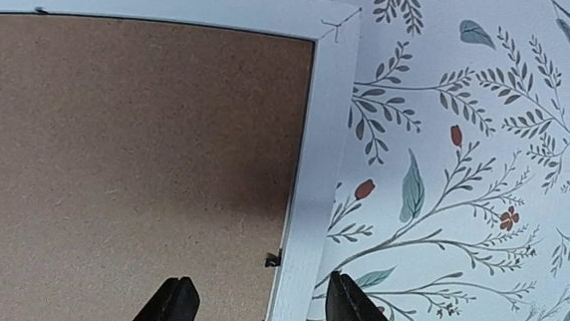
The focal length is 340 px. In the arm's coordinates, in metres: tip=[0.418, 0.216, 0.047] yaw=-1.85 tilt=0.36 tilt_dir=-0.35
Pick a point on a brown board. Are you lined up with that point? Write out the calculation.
Brown board: at (115, 156)
Going straight down, the gripper lands at: (254, 246)
Gap right in the image: about -0.052 m
Gap up in the image: about 0.037 m
Image right, in the arm's axes = (cos(yaw), sin(yaw)) = (cos(-1.85), sin(-1.85)) = (-0.276, -0.961)
Image up, in the arm's axes = (-sin(yaw), cos(yaw)) = (0.961, -0.276)
Move = gap right * image right + gap up * image up = -0.052 * (-0.276, -0.961) + 0.037 * (0.961, -0.276) = (0.050, 0.040) m
New position = tip + move = (0.418, 0.216) + (0.050, 0.040) = (0.468, 0.256) m
Distance to move = sqrt(0.050^2 + 0.040^2) = 0.064 m
Lined up (within 0.02 m)? 0.064 >= 0.02, so no
